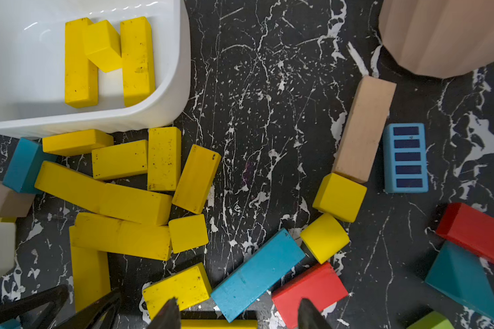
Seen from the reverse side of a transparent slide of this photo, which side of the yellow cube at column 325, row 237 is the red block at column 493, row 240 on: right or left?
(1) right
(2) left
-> (2)
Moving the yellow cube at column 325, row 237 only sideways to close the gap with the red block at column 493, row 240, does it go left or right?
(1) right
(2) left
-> (1)
